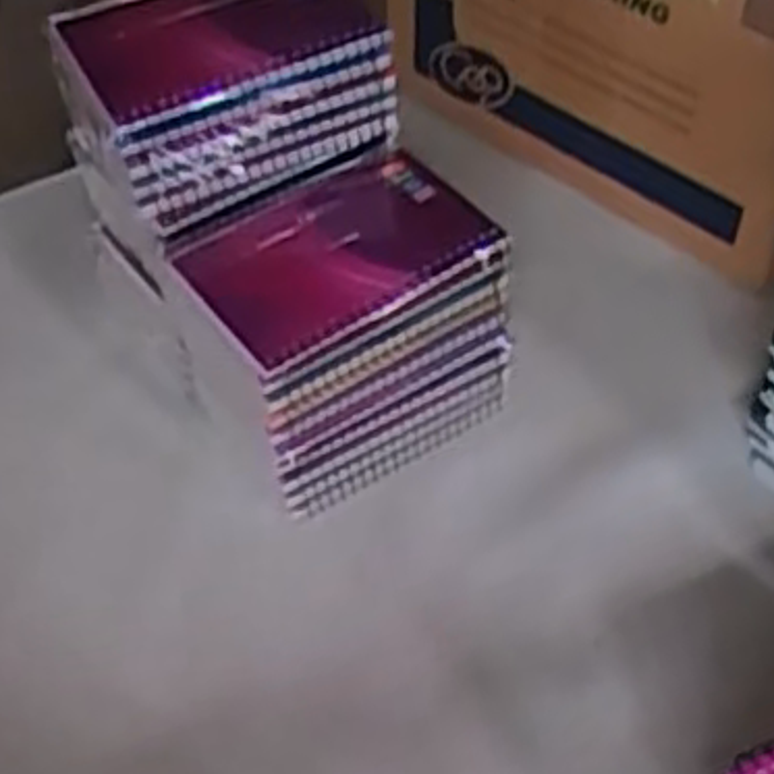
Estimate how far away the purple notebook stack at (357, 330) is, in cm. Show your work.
Endpoints: (208, 400), (507, 234)
Real span ≈ 16.3 cm
Apparent span = sqrt((507 - 208)^2 + (400 - 234)^2) = 342 px
Focal length ≈ 1300 px
Distance = focal length * real span / apparent span = 1300 * 16.3 / 342 = 62.0 cm
